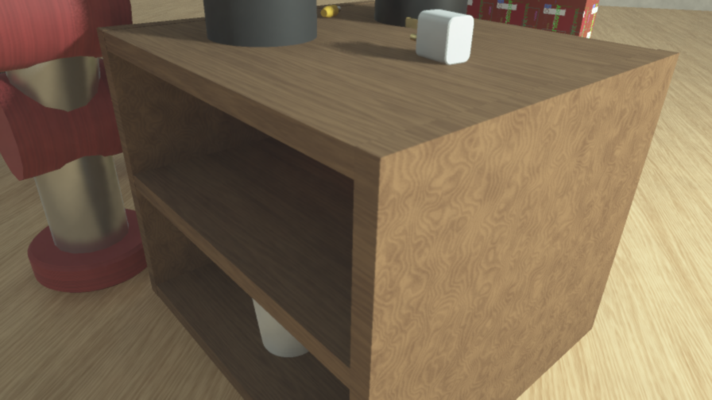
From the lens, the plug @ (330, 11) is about 49 centimetres away.
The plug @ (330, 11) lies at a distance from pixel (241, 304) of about 30 centimetres.
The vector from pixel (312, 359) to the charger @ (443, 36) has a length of 29 centimetres.
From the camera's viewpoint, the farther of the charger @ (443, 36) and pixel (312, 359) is pixel (312, 359).
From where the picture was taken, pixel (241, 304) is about 52 centimetres away.
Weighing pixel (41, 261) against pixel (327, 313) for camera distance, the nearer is pixel (327, 313).
